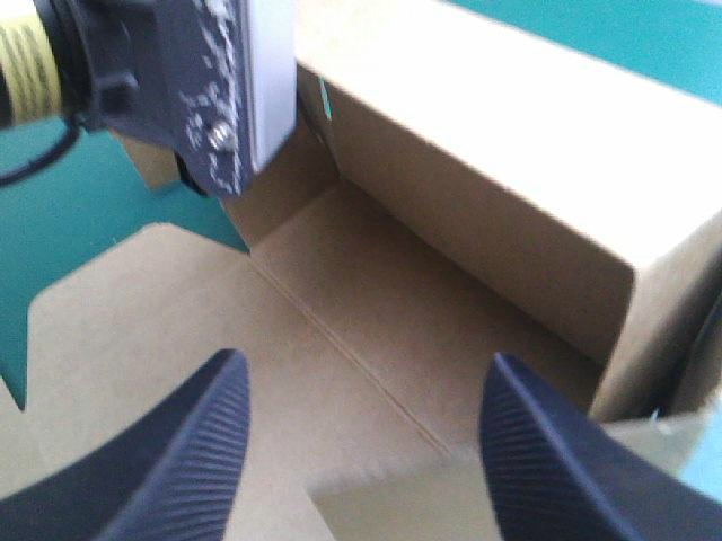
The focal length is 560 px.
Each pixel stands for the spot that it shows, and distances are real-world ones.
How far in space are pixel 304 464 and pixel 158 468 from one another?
24.9 centimetres

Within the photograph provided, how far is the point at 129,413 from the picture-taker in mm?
341

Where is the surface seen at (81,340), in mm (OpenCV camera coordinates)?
(-188, 66, 380)

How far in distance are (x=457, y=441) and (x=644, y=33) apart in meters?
0.42

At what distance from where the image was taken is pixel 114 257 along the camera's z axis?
42.5 centimetres

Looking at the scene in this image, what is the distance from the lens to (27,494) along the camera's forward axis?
68 millimetres

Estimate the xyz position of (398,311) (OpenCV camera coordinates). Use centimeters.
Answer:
(2.5, 4.4, 35.7)

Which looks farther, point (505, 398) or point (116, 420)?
point (116, 420)

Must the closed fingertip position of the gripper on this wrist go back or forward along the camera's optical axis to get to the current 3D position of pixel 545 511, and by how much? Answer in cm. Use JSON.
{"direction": "back", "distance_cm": 3.6}

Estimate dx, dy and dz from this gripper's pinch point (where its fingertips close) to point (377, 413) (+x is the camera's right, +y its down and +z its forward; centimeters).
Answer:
(0.9, 6.5, 19.7)

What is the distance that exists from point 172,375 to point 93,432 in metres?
0.05

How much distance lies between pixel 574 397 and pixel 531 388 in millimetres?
228

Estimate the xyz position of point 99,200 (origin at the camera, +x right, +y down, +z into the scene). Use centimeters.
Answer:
(-21.9, -3.7, 47.4)

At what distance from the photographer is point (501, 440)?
107mm

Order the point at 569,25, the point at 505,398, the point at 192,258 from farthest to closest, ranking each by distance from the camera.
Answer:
the point at 569,25 → the point at 192,258 → the point at 505,398

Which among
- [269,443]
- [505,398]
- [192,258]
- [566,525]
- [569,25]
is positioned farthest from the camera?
[569,25]

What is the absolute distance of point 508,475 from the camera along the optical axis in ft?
0.34

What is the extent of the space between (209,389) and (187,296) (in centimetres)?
30.6

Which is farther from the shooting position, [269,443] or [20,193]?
[20,193]

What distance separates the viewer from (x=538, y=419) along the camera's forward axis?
9.1 cm

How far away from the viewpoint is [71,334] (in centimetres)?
38.5

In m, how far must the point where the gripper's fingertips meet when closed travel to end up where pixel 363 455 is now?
0.20

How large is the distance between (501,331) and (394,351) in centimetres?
6.6

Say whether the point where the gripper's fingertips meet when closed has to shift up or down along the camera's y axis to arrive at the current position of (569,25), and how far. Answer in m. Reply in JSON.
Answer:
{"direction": "up", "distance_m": 0.240}

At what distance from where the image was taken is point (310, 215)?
1.363 ft

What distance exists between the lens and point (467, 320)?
0.35 meters
